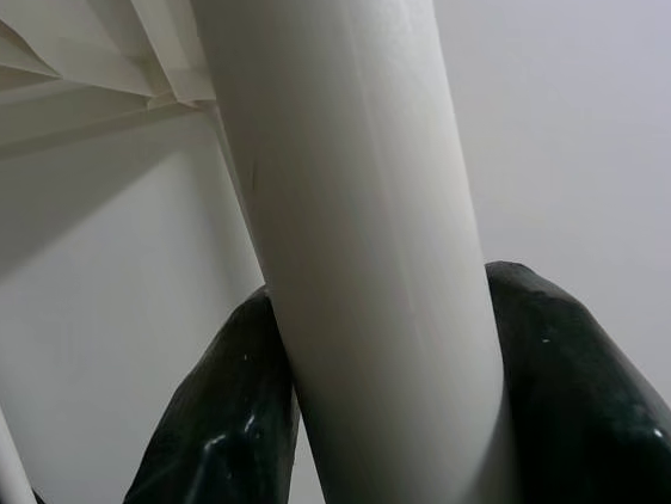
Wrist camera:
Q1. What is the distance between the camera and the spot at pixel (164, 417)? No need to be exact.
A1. 7cm

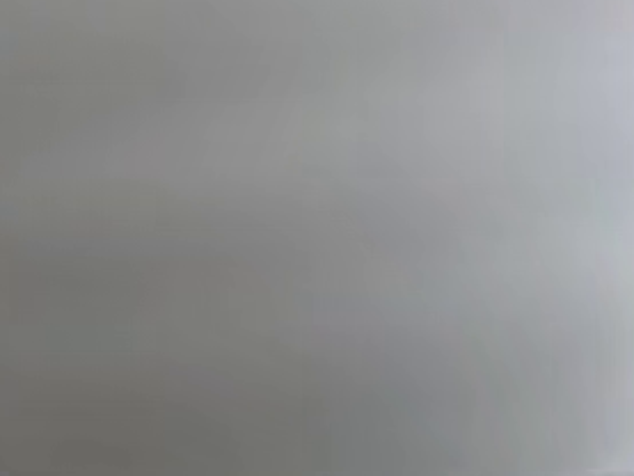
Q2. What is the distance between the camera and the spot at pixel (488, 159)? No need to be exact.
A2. 5cm

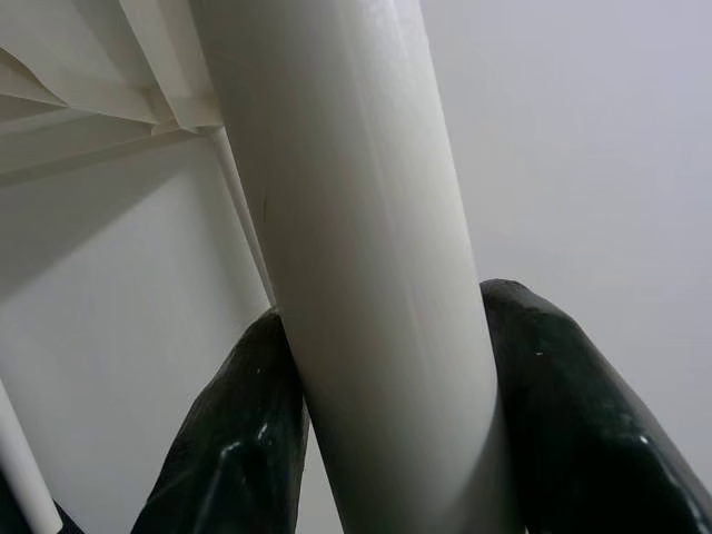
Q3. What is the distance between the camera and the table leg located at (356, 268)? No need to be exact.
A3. 6cm

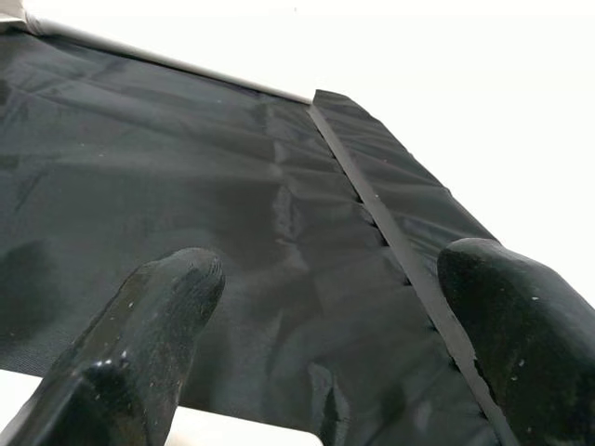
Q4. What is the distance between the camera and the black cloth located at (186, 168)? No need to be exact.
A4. 28cm

